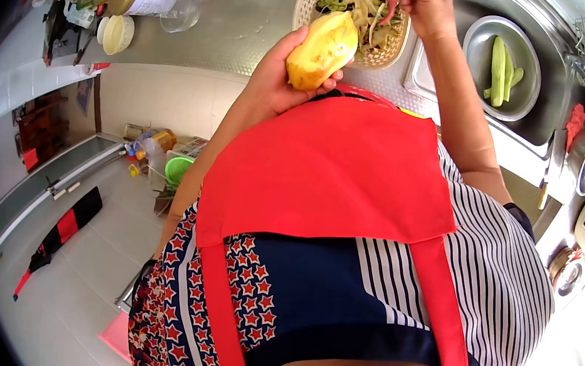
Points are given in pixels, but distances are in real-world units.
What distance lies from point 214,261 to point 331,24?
258mm

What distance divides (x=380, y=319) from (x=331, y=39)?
0.259 meters

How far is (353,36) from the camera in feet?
0.721

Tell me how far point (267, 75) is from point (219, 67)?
33.1 cm

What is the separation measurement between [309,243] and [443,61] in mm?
287

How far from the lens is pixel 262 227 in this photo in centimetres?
14.7

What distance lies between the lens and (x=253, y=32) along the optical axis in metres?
0.437

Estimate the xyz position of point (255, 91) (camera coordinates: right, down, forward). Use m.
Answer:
(-0.048, -0.112, 0.262)

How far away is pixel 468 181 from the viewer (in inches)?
9.33

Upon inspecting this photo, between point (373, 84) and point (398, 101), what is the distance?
6.7cm

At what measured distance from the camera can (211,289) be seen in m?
0.138

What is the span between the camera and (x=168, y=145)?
155.7cm

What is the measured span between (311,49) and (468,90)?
220mm

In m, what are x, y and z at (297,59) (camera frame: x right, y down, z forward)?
(0.002, -0.138, 0.230)

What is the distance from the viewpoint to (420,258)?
0.388 feet

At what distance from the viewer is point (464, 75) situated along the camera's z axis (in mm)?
216

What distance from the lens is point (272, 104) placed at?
0.271 meters

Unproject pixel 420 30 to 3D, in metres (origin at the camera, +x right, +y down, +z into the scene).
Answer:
(0.168, -0.210, 0.222)
